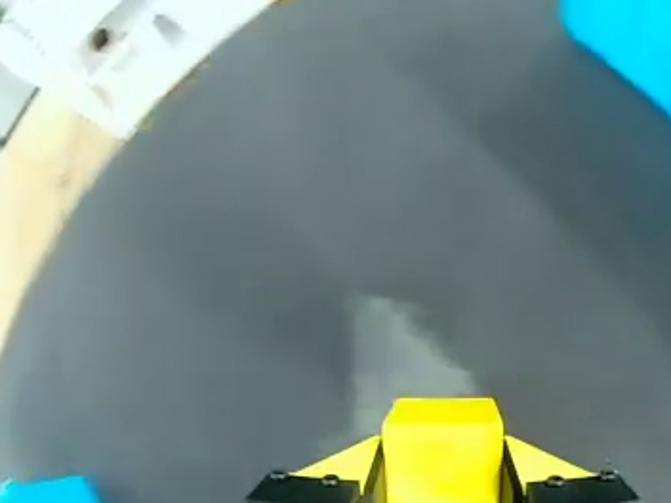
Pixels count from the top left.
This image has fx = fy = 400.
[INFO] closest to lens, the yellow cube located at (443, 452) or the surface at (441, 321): The yellow cube located at (443, 452).
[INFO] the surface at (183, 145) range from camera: 9.4 in.
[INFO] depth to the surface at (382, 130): 7.6 in.
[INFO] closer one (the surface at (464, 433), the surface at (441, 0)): The surface at (464, 433).
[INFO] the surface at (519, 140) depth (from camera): 6.6 in.
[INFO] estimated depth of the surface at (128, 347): 8.7 in.
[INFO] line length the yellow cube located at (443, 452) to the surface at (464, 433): 0.3 in.
